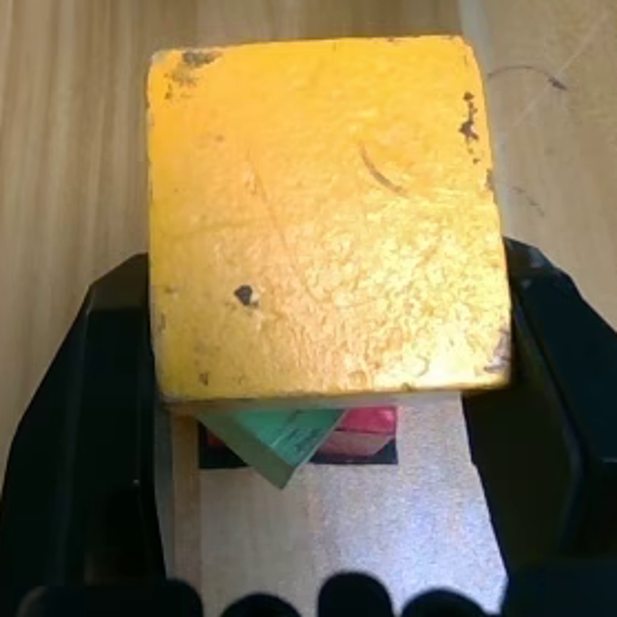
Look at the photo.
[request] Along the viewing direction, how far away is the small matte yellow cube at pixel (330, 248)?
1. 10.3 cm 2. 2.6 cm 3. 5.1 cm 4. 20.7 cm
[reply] 1
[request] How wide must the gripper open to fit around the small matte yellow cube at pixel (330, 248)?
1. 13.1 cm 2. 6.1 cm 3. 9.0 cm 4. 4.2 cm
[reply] 4
